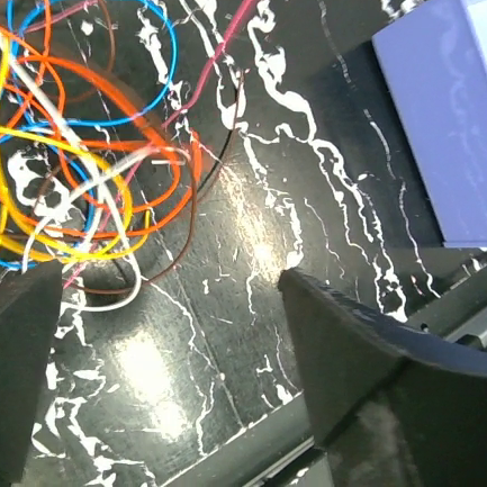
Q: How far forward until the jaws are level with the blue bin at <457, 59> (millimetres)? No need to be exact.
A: 165 mm
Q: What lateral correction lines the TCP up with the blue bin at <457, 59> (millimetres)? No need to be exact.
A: Right 169 mm
